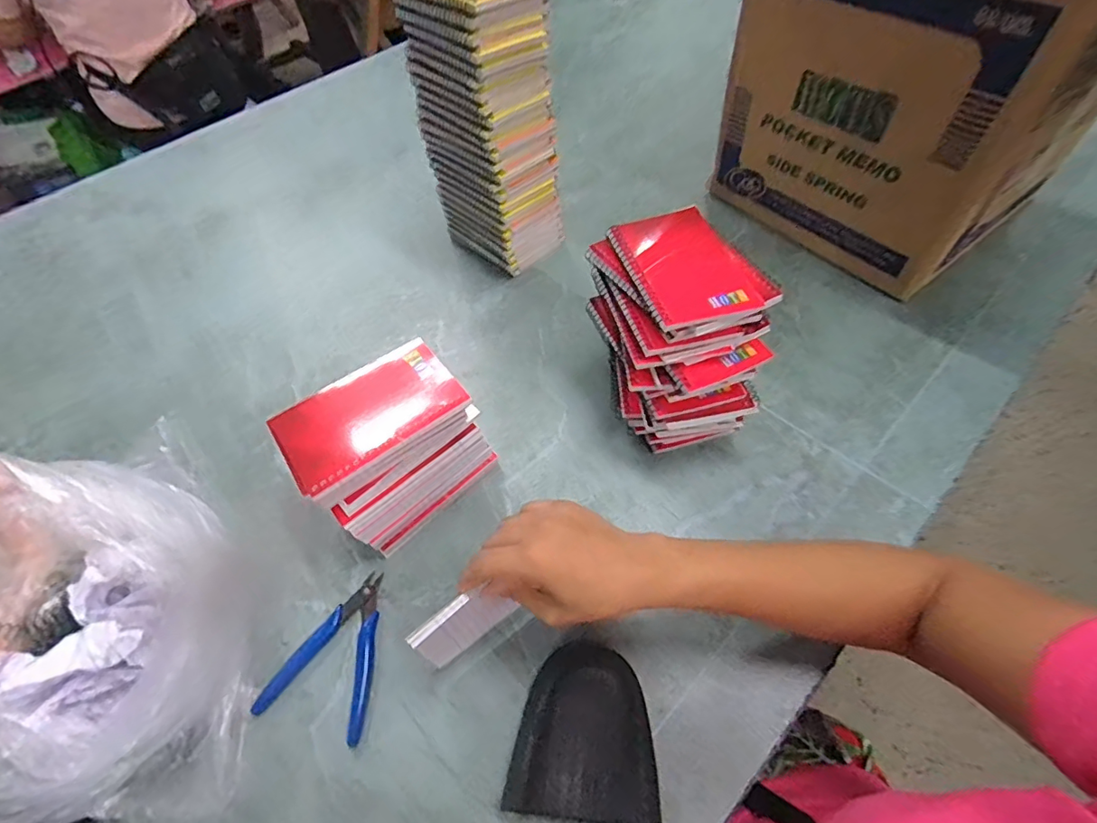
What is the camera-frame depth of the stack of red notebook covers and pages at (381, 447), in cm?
44.7
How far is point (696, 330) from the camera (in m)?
0.409
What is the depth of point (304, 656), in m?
0.410
